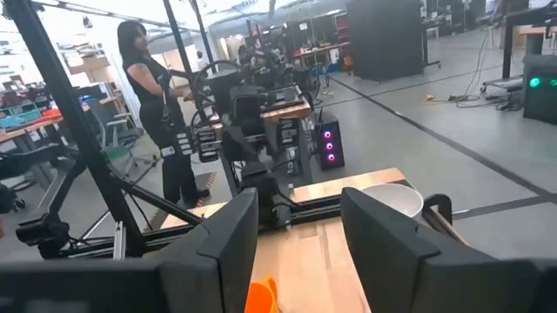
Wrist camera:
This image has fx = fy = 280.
Comparing how far the spot at (520, 117) and the spot at (30, 119) are from the camera, the farther is the spot at (30, 119).
Between the person at pixel (153, 83) and the spot at (327, 43), the one closer to the camera is the person at pixel (153, 83).
The distance between the lens and the spot at (110, 133) is 391 centimetres.
